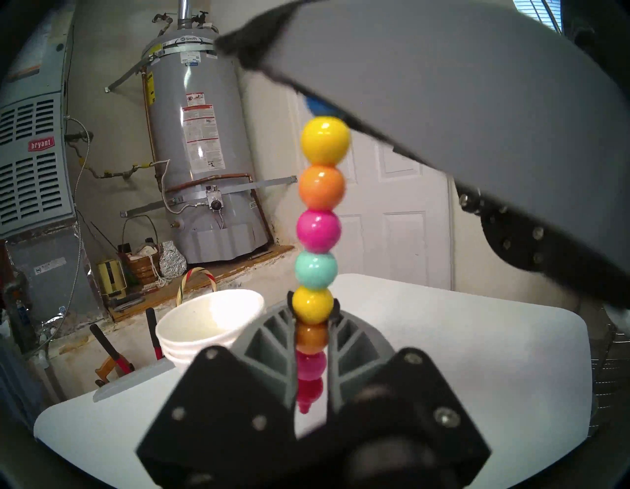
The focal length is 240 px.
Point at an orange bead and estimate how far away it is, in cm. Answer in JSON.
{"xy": [322, 184], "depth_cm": 7.9}
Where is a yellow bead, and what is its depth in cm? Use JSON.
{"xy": [324, 134], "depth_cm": 7.4}
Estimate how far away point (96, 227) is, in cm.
132.7
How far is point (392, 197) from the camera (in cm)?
121.8
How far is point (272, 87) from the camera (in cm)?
146.0
